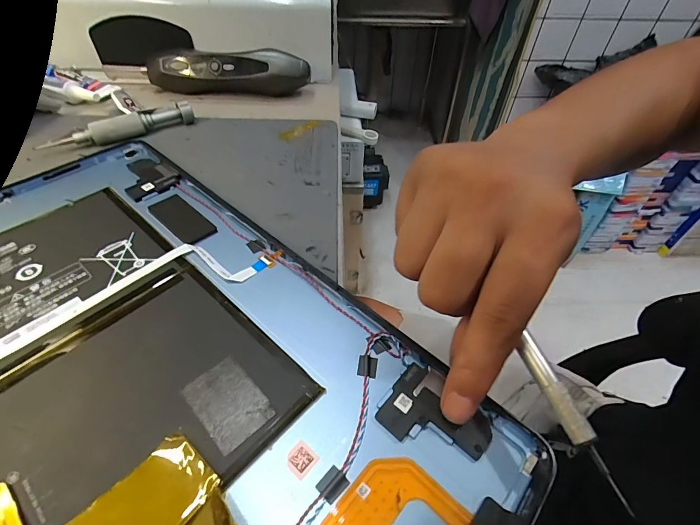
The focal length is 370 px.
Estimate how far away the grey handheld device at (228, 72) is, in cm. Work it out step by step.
Opposite edges: (147, 69), (311, 73)
Real span ≈ 14.7 cm
Span in the image = sqrt((311 - 147)^2 + (73 - 69)^2) = 164 px
Depth = focal length * real span / span in the image = 370 * 14.7 / 164 = 33.2 cm
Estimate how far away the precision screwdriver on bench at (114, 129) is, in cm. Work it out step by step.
Opposite edges: (33, 149), (193, 110)
Real span ≈ 12.3 cm
Span in the image = sqrt((193 - 33)^2 + (149 - 110)^2) = 165 px
Depth = focal length * real span / span in the image = 370 * 12.3 / 165 = 27.6 cm
